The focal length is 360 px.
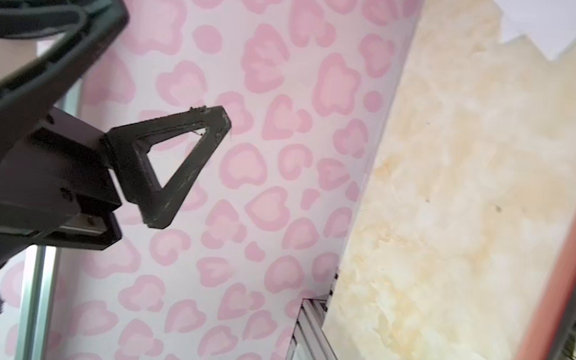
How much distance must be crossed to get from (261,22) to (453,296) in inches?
16.22

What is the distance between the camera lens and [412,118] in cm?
44.7

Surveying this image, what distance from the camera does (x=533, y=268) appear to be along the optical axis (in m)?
0.257

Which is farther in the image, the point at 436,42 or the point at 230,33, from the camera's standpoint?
the point at 230,33

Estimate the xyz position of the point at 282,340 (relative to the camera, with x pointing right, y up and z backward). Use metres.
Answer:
(-0.006, -0.279, -0.664)

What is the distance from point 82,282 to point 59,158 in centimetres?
40.4

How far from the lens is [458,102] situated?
37.6 cm

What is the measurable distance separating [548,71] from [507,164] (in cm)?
7.8

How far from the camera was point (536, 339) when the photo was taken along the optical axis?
24.2 centimetres

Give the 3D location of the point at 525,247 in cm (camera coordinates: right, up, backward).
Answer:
(19.3, -5.1, -26.7)

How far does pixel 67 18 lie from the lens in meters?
0.144

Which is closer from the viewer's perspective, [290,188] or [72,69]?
[72,69]

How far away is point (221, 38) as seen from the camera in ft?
1.692

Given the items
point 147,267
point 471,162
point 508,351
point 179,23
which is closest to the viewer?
point 508,351

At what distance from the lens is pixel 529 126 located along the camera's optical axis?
11.24 inches

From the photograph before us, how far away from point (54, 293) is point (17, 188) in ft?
1.334

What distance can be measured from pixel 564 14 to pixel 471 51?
100 mm

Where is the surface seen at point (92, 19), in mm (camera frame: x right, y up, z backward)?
(-68, 54, -145)

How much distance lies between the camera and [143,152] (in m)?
0.250

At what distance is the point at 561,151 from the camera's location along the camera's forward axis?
0.255 meters

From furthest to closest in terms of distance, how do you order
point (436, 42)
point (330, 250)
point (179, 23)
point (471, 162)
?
point (330, 250) → point (179, 23) → point (436, 42) → point (471, 162)

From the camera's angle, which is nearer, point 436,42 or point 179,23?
point 436,42

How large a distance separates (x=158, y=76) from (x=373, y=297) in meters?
0.391
